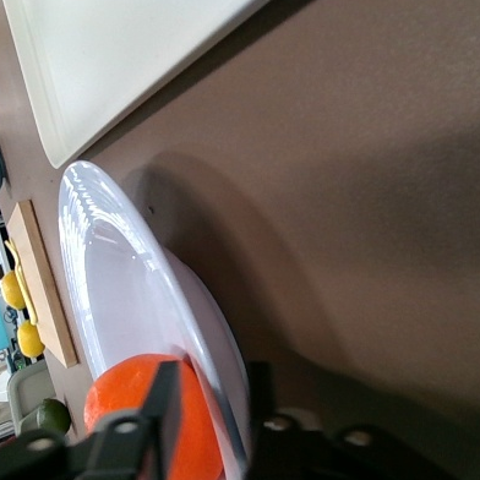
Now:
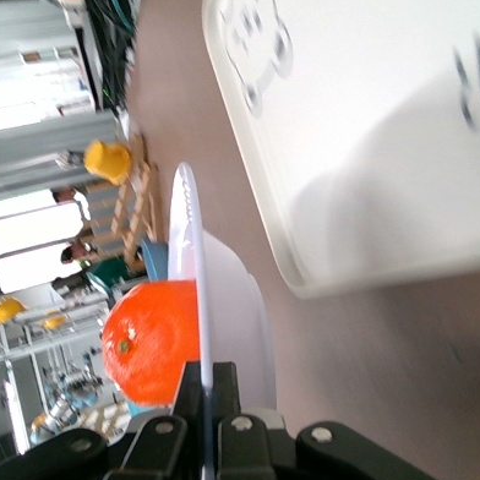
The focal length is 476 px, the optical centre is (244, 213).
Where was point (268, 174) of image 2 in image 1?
[33, 38]
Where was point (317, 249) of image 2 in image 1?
[68, 117]
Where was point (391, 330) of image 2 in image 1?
hidden
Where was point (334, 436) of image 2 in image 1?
on the gripper
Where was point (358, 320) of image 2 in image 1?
hidden
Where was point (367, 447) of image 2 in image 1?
on the gripper
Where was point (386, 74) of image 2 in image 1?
out of view
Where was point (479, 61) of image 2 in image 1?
out of view
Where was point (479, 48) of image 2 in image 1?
out of view
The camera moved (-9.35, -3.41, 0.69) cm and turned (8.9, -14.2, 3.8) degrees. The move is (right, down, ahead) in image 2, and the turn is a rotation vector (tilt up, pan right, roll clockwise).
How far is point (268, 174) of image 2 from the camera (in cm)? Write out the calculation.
Same point in image 1: (33, 38)
Lens distortion: small
Without the rotation = (33, 38) rotated by (-8.9, 14.2, -3.8) degrees = (161, 137)
Parallax in x = 161 − 268 = -107 px
Pixels from centre = 161 − 244 = -83 px
Depth = (focal length × move right − pixels from centre × move ahead) / parallax = (476 × (-9.35) − (-83) × 0.69) / (-107) = (-4450.6 − (-57.27)) / (-107) = -4393.33 / (-107) = 41.1 cm
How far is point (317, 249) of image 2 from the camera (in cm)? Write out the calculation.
Same point in image 1: (68, 117)
Lens distortion: small
Without the rotation = (68, 117) rotated by (-8.9, 14.2, -3.8) degrees = (192, 203)
Parallax in x = 192 − 317 = -125 px
Pixels from centre = 192 − 244 = -52 px
Depth = (focal length × move right − pixels from centre × move ahead) / parallax = (476 × (-9.35) − (-52) × 0.69) / (-125) = (-4450.6 − (-35.88)) / (-125) = -4414.72 / (-125) = 35.3 cm
